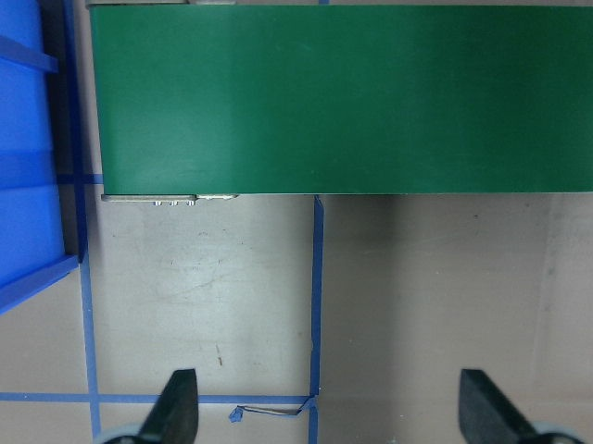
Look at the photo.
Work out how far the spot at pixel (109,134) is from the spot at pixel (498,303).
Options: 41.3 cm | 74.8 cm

41.3 cm

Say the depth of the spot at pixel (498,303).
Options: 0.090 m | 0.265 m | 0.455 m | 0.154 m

0.455 m

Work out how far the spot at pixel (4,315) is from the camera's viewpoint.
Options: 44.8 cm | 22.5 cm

44.8 cm

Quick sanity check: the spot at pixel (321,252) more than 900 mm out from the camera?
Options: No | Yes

No

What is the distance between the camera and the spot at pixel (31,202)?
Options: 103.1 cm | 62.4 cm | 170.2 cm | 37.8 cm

37.8 cm

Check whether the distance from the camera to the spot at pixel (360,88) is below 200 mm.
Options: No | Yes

No

